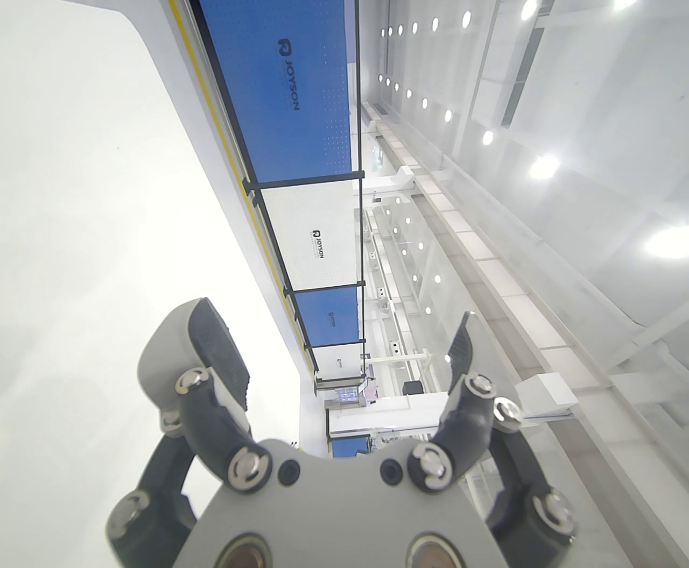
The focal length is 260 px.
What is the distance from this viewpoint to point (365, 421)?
12.365ft

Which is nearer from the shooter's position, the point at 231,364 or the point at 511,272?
the point at 231,364

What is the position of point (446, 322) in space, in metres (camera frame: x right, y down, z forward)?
(2.137, 0.460, 4.807)

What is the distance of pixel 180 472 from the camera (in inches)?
2.97

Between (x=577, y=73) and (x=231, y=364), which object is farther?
(x=577, y=73)

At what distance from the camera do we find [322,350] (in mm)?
3861

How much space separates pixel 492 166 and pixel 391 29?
174.29 inches

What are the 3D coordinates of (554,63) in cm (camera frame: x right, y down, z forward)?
(225.0, -245.6, 238.5)

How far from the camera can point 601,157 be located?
2157 mm

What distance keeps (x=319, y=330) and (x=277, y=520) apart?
3.507 meters

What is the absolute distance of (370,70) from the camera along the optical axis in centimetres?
583.7

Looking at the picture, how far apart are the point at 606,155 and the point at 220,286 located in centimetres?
339.7

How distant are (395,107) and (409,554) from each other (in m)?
7.975

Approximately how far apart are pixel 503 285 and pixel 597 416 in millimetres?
1871

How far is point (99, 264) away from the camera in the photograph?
215 millimetres

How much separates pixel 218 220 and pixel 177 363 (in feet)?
1.395

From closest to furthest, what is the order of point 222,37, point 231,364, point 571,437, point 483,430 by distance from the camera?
point 483,430 < point 231,364 < point 222,37 < point 571,437

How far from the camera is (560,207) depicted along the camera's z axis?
269.6 centimetres

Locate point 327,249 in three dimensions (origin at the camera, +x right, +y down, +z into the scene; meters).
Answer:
(-0.107, -0.517, 2.580)

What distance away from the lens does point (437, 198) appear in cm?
480.5

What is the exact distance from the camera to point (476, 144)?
378.9 centimetres

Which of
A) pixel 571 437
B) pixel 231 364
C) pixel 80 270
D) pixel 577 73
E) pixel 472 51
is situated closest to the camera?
pixel 231 364

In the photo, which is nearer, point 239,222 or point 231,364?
point 231,364
